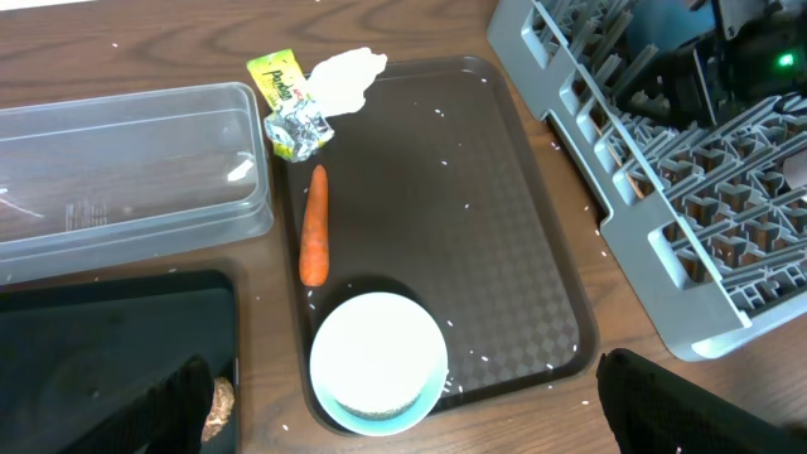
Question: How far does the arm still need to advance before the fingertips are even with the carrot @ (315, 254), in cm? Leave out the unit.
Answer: 28.2

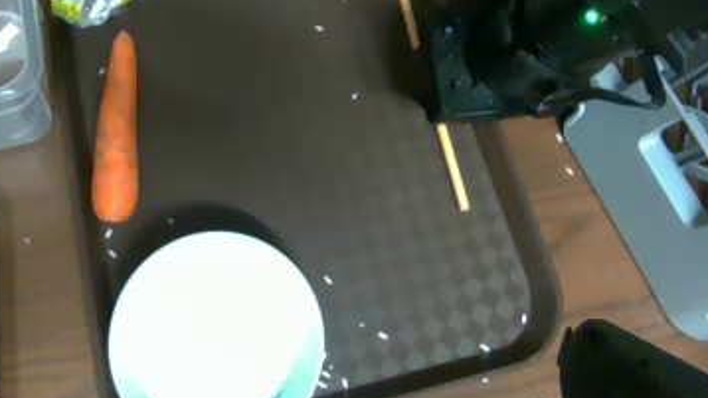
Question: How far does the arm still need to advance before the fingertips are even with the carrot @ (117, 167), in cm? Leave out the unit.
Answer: 28.4

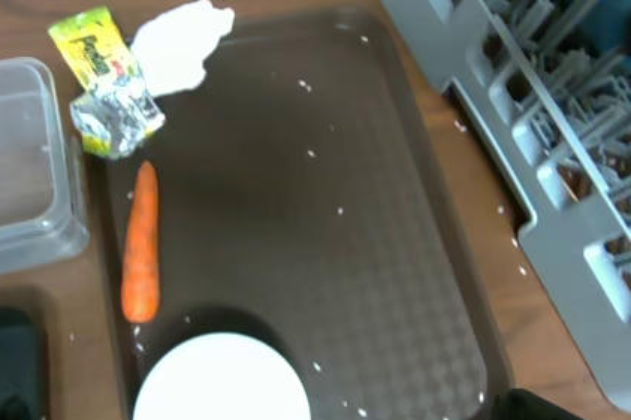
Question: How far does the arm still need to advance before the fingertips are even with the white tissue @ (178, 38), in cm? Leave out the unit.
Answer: 40.8

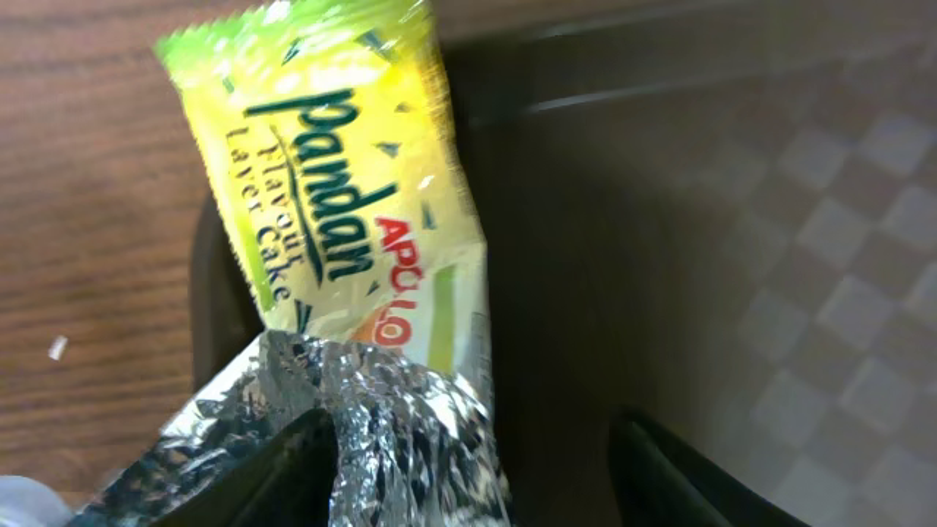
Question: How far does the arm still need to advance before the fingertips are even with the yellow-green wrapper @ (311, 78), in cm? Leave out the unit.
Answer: 2.7

